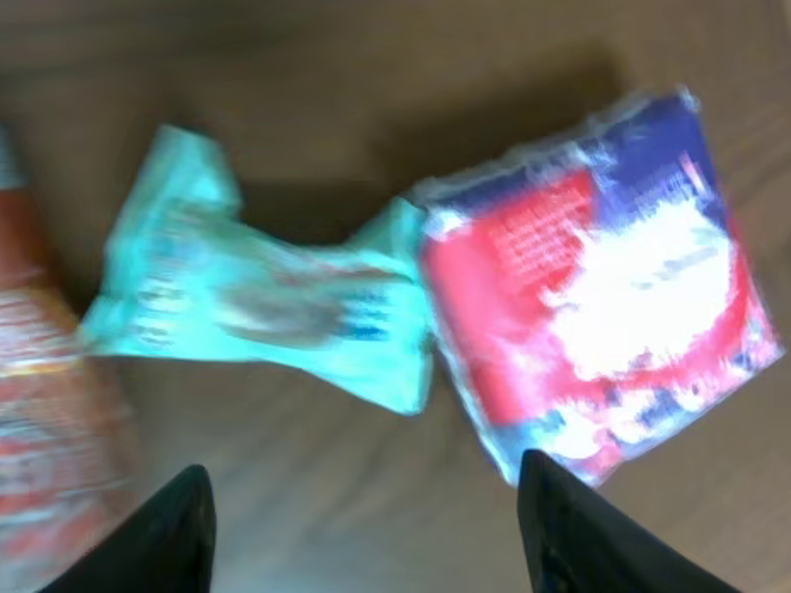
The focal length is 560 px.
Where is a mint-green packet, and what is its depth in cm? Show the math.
Pixel: (222, 295)
Edges: (112, 236), (427, 298)
Size in the image = √((427 − 112)² + (298 − 236)²) = 321 px
Real size ≈ 10.8 cm
Depth = focal length × real size ÷ size in the image = 560 × 10.8 ÷ 321 = 18.8 cm
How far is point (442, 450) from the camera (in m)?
0.245
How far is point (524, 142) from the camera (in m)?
0.254
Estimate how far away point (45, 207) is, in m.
0.194
